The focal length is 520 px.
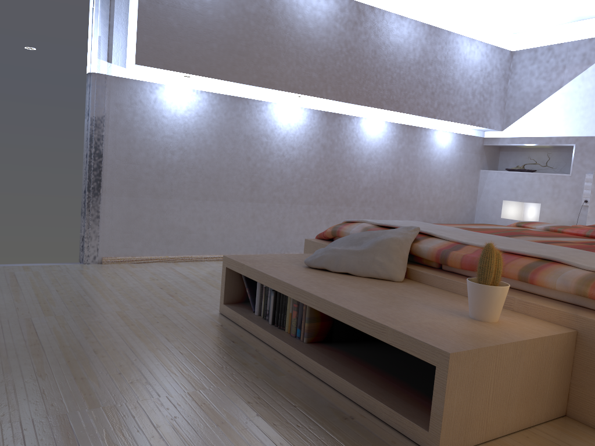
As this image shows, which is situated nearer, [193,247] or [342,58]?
[193,247]

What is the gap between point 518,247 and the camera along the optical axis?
2337 mm

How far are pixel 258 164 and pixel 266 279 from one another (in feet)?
6.83

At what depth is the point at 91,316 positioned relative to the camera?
96.7 inches

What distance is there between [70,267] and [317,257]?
1.89 metres

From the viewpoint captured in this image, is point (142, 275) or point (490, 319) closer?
point (490, 319)

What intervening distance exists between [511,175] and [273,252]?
2742 millimetres

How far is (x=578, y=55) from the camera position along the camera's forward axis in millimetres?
4821

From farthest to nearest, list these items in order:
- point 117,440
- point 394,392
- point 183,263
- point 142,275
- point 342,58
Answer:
point 342,58 → point 183,263 → point 142,275 → point 394,392 → point 117,440

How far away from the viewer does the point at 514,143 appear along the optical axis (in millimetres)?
5364

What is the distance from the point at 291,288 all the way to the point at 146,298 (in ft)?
3.66

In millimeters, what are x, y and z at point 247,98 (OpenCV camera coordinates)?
(-399, -988, 4086)

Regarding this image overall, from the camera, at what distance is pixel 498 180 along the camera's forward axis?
5.52 metres

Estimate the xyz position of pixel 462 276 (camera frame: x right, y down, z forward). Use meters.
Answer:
(0.74, 0.24, 2.32)

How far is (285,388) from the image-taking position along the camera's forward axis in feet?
5.98

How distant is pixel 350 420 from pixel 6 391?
3.57 feet

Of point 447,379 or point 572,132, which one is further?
point 572,132

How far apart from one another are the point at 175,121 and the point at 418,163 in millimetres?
2540

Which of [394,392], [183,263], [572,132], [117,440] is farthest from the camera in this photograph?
[572,132]

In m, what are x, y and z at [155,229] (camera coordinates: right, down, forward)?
(-1.05, 0.05, 3.82)

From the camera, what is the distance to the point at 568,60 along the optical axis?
4898mm

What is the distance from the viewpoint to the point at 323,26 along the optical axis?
4.12 meters

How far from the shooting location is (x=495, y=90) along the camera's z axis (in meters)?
5.34
